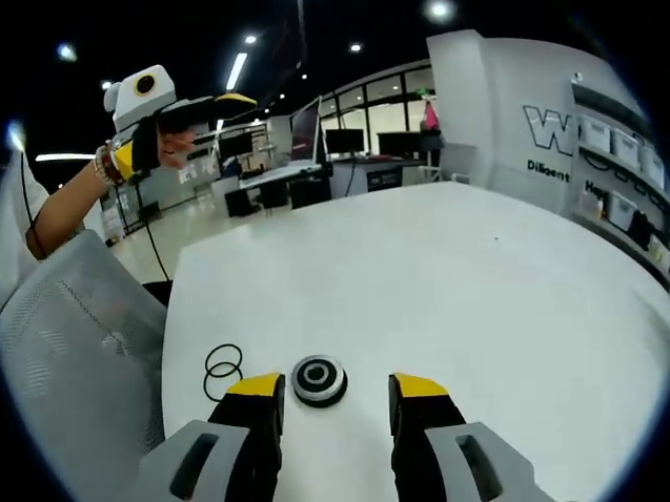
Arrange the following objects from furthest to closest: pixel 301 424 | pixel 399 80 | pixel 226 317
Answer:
1. pixel 399 80
2. pixel 226 317
3. pixel 301 424

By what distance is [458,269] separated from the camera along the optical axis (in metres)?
0.293

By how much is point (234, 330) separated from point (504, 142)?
7.920ft

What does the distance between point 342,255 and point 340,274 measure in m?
0.056

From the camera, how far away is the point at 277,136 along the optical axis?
4320mm

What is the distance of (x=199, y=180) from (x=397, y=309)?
515.7cm

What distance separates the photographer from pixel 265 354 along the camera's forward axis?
0.193m

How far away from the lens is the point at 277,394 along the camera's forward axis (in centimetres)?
8.0

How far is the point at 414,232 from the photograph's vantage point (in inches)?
16.69

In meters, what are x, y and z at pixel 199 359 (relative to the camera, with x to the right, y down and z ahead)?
(-0.146, 0.114, 0.184)

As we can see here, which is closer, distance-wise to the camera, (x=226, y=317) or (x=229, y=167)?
(x=226, y=317)

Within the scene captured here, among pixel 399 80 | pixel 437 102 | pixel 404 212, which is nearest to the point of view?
pixel 404 212

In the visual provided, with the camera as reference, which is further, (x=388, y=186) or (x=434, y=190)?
(x=388, y=186)

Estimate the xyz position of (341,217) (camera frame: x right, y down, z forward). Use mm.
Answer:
(15, -80, 532)

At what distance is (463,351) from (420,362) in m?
0.047

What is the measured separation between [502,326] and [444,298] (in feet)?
0.268

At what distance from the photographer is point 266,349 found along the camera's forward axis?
0.200 m

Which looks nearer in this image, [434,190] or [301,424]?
[301,424]

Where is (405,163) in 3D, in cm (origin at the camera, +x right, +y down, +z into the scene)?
(71.5, -90.9, 207.6)

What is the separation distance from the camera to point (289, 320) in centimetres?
23.6

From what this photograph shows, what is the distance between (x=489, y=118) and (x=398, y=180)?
121.5 centimetres

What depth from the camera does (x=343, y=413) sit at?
0.136 meters

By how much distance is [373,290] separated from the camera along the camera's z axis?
272mm
